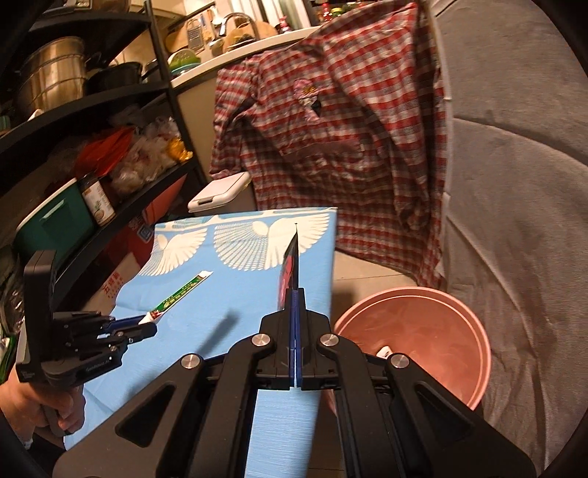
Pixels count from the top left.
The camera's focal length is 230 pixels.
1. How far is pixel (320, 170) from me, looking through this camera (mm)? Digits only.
690
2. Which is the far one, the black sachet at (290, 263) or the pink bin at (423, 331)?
pink bin
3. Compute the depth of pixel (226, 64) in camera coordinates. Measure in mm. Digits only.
607
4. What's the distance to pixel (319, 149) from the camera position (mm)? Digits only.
638
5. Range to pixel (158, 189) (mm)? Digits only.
634
